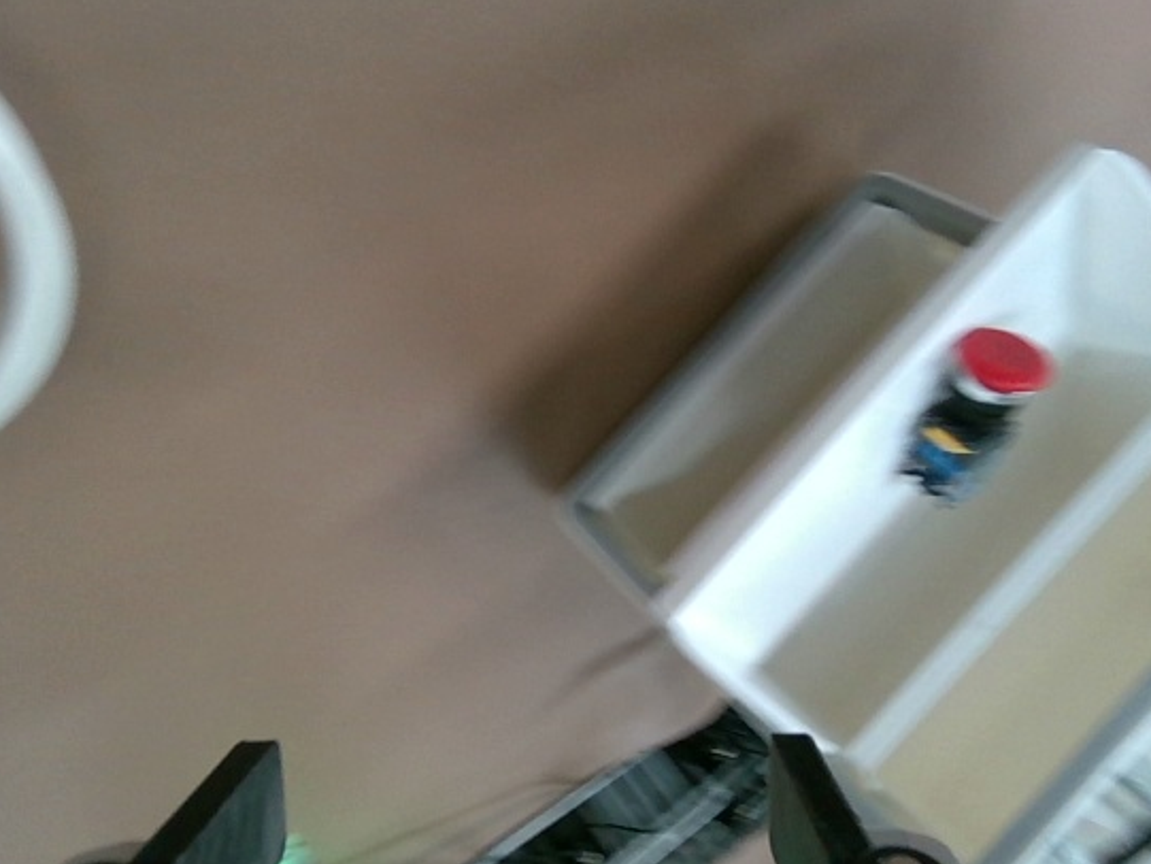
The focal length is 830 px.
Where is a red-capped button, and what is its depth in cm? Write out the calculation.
Position in the image: (1005, 360)
Edges: (959, 340), (1047, 384)
Span in pixels = sqrt((1047 - 959)^2 + (384 - 340)^2) = 98 px
Real span: about 3.9 cm
Depth = focal length * real span / span in pixels = 830 * 3.9 / 98 = 33.0 cm
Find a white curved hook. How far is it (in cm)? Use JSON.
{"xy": [15, 347], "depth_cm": 27.0}
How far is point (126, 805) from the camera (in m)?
0.438
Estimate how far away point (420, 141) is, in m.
0.319
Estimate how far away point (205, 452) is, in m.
0.343
